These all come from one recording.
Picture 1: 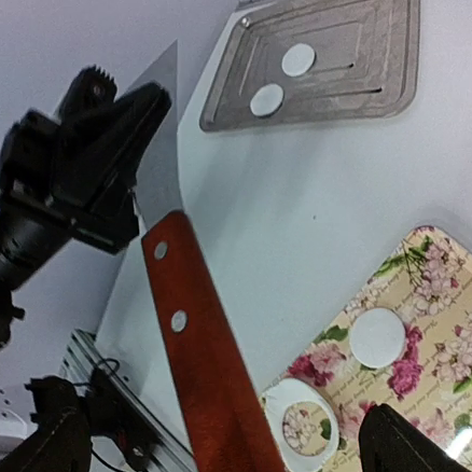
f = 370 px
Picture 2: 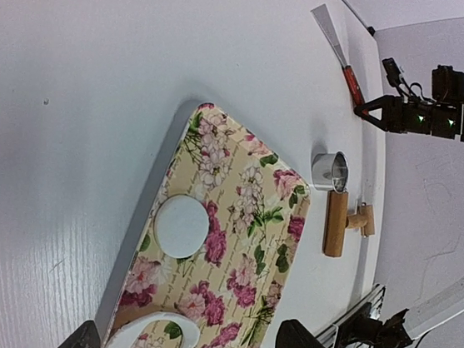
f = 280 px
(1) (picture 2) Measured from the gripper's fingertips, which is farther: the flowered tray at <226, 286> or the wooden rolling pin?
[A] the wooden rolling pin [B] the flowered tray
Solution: [A]
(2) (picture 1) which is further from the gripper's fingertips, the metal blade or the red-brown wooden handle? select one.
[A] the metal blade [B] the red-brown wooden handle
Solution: [A]
